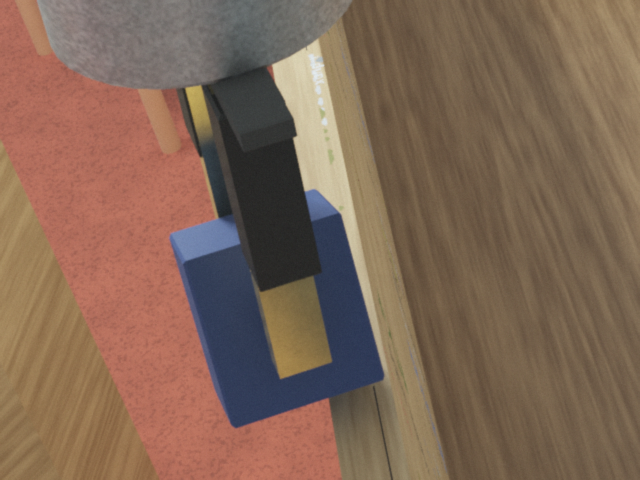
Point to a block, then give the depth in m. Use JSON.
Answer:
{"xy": [242, 326], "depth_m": 0.508}

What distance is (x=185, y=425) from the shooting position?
1933mm

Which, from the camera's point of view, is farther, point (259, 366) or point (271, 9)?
point (259, 366)

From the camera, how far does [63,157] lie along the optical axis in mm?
2390

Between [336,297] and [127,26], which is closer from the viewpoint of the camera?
[127,26]

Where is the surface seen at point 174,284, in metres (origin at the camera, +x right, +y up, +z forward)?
(-0.177, -0.054, 2.123)

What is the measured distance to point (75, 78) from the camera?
253.5 cm

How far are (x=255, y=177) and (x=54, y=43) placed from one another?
63 millimetres

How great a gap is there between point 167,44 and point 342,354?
0.130m

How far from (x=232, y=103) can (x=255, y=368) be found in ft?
0.369

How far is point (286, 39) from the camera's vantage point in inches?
17.01

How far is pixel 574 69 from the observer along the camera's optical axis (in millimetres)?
1026

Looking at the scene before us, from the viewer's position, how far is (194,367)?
2001 mm

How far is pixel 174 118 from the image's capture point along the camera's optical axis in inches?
94.21

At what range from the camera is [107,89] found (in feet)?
8.173

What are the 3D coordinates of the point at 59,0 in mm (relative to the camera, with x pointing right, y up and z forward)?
(-64, 59, 431)

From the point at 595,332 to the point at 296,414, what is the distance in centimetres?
106.6

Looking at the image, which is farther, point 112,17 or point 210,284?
point 210,284
